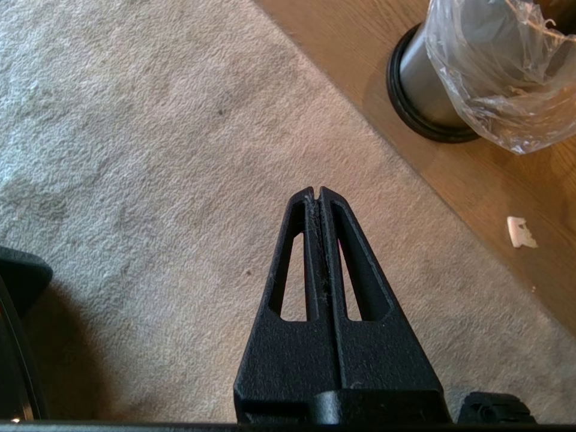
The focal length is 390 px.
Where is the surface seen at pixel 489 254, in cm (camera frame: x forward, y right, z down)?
(68.3, 35.1, 6.8)

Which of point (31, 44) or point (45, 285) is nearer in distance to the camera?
point (45, 285)

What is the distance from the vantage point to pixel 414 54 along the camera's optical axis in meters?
0.640

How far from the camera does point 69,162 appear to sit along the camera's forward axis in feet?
2.206

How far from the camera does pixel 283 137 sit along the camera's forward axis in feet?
2.279

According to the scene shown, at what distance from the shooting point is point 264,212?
67.6 cm

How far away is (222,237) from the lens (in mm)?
667

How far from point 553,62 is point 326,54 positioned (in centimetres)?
39.2

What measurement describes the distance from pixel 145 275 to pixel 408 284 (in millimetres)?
446

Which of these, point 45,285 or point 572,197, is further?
point 572,197

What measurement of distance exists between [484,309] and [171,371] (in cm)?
53.8

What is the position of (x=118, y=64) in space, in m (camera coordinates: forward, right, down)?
(0.699, -0.305, -0.272)

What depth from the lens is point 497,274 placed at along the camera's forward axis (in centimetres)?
67.9

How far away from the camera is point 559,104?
45.3 centimetres

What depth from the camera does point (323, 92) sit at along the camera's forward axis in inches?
27.93

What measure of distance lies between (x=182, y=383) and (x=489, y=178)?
0.638 metres

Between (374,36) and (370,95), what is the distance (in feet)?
0.389

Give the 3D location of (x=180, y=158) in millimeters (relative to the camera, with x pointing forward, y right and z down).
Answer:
(681, -188, -99)

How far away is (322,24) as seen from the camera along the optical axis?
2.396ft

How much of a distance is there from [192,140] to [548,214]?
64.5 centimetres
